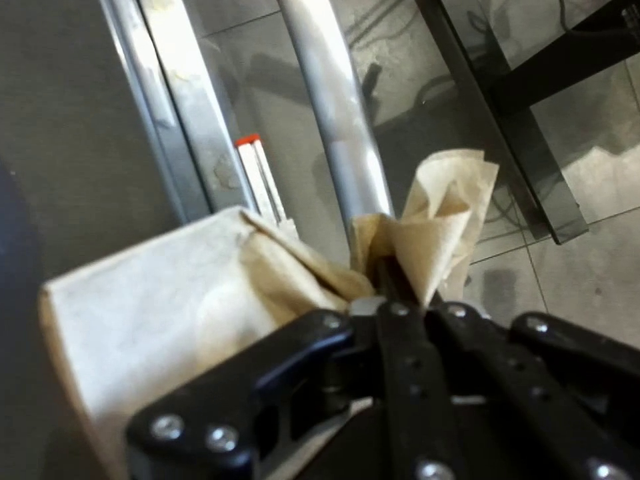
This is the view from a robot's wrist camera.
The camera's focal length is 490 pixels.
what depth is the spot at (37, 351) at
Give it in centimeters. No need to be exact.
approximately 14 centimetres

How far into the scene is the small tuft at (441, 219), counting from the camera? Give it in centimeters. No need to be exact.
approximately 14 centimetres

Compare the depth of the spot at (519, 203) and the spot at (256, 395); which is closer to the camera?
the spot at (256, 395)

